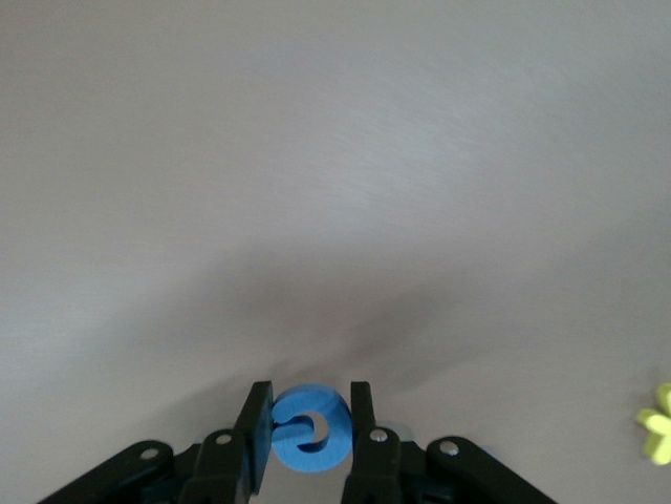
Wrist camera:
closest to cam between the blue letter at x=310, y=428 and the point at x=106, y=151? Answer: blue letter at x=310, y=428
